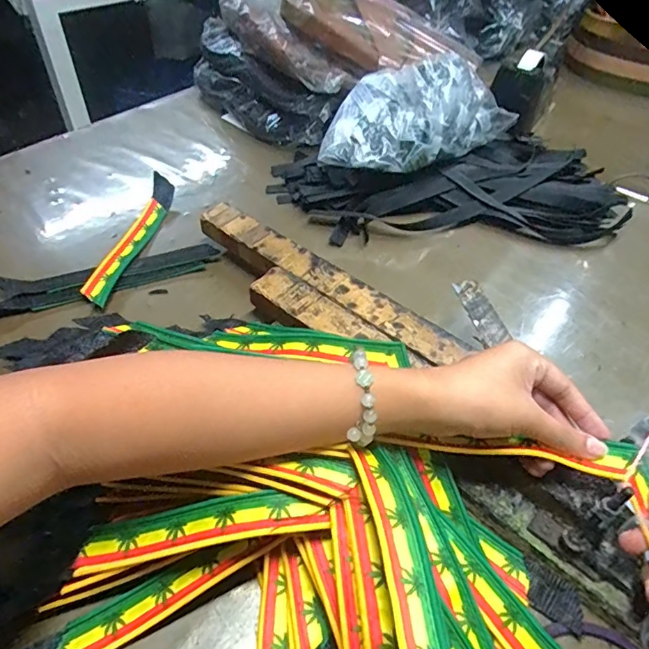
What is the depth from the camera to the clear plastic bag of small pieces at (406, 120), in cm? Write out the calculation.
Edge pixels: (318, 161), (502, 108)
Real span across the view ≈ 22.8 cm
Span in the image = √((502 - 318)² + (161 - 108)²) = 191 px
Focal length ≈ 490 px
Distance from the camera = focal length · real span / span in the image = 490 · 22.8 / 191 = 58.5 cm
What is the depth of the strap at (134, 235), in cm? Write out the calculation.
Edge pixels: (168, 181), (91, 303)
Real span across the view ≈ 15.6 cm
Span in the image = √((168 - 91)² + (303 - 181)²) = 144 px
Distance from the camera = focal length · real span / span in the image = 490 · 15.6 / 144 = 53.1 cm
